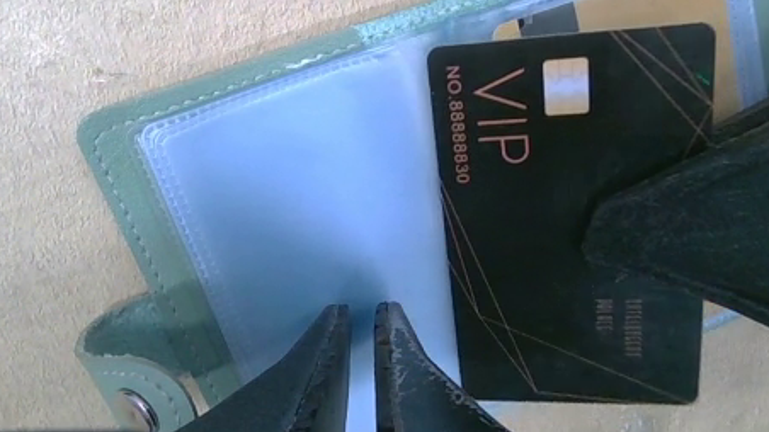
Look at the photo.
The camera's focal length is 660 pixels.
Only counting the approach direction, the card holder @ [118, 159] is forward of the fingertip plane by 0.7in.
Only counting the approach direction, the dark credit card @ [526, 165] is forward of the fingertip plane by 0.7in.
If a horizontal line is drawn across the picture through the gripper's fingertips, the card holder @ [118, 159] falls above it.
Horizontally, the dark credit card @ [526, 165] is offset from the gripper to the right.
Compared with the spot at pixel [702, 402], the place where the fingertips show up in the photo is higher.
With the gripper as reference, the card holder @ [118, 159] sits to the left.
